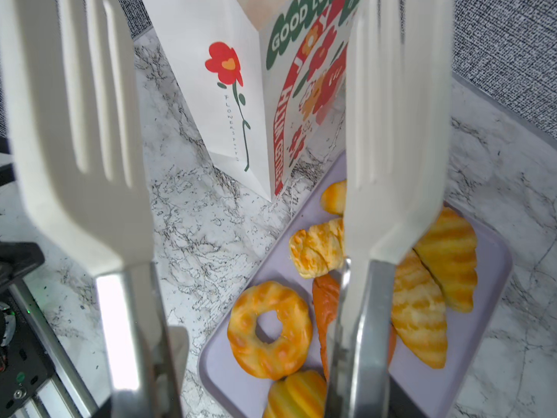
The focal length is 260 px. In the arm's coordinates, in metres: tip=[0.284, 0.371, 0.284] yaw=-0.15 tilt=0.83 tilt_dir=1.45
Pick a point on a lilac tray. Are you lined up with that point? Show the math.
Lilac tray: at (239, 391)
Going straight down, the gripper lands at: (264, 314)
Error right in the image ≈ -0.032 m
Error up in the image ≈ -0.083 m
Image right, in the arm's axes = (cos(yaw), sin(yaw)) = (cos(-0.15), sin(-0.15)) = (0.989, -0.149)
Image up, in the arm's axes = (-sin(yaw), cos(yaw)) = (0.149, 0.989)
Move = error right × image right + error up × image up = -0.032 × (0.989, -0.149) + (-0.083) × (0.149, 0.989) = (-0.044, -0.077) m
Target = tip + move = (0.284, 0.371) + (-0.044, -0.077) = (0.240, 0.294) m
Distance to move = √((-0.044)² + (-0.077)²) = 0.089 m
Lined up (within 0.02 m)? 0.089 ≥ 0.02, so no
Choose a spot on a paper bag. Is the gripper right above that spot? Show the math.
Paper bag: at (254, 42)
Going straight down, the gripper lands at: (264, 314)
Error right in the image ≈ -0.002 m
Error up in the image ≈ 0.148 m
Image right, in the arm's axes = (cos(yaw), sin(yaw)) = (cos(-0.15), sin(-0.15)) = (0.989, -0.149)
Image up, in the arm's axes = (-sin(yaw), cos(yaw)) = (0.149, 0.989)
Move = error right × image right + error up × image up = -0.002 × (0.989, -0.149) + 0.148 × (0.149, 0.989) = (0.020, 0.147) m
Target = tip + move = (0.284, 0.371) + (0.020, 0.147) = (0.304, 0.518) m
Distance to move = √(0.020² + 0.147²) = 0.148 m
Lined up (within 0.02 m)? 0.148 ≥ 0.02, so no
